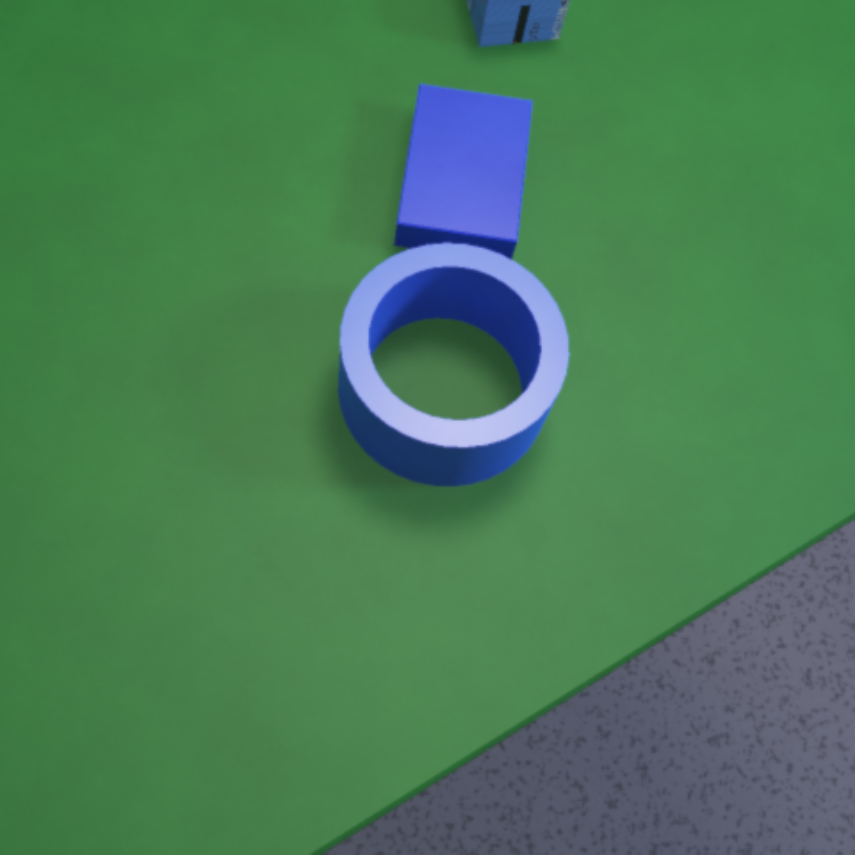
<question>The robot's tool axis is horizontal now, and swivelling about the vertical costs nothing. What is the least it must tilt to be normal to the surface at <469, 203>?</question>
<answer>90 degrees.</answer>
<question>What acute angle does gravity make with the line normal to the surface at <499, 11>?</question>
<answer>90 degrees.</answer>
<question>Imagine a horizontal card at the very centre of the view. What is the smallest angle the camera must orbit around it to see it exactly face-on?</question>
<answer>24 degrees.</answer>
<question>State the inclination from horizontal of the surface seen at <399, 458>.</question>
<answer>90 degrees.</answer>
